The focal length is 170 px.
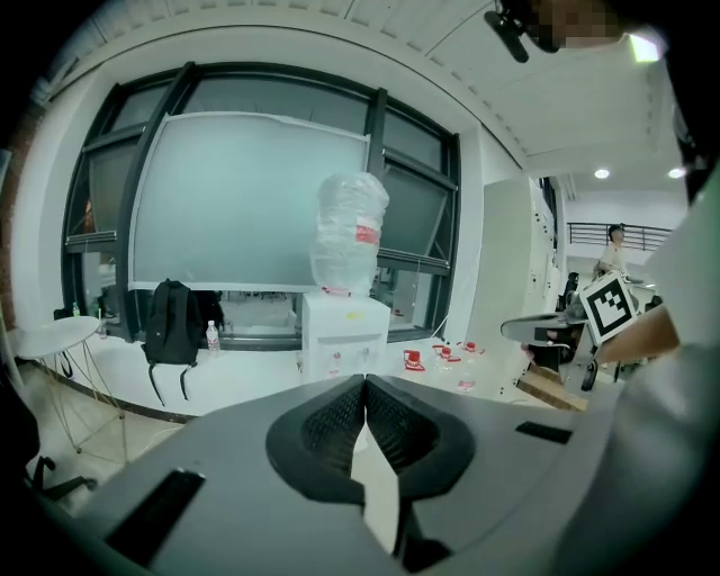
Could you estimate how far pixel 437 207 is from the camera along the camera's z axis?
1.464 metres

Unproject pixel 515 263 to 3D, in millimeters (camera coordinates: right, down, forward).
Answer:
(1116, -180, 979)

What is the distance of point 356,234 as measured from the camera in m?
0.558

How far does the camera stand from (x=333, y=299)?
582 mm

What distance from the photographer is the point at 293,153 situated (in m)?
0.915

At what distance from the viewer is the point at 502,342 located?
1.030 metres

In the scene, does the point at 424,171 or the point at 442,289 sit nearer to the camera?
the point at 424,171

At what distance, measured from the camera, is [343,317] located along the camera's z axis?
55.5 cm

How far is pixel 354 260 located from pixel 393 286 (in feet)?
2.998

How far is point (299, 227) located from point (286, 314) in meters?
0.604

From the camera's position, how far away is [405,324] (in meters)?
1.615

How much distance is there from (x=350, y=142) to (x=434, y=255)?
1246 millimetres

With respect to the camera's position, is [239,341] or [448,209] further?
[448,209]

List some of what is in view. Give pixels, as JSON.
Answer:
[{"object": "clear upturned plastic bottle", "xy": [350, 231]}]

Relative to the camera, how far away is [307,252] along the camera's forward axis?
108.7 centimetres

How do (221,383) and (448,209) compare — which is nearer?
(221,383)

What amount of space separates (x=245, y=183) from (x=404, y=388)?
4.201 ft

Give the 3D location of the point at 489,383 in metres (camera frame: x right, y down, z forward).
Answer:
(1.013, 0.750, 1.055)
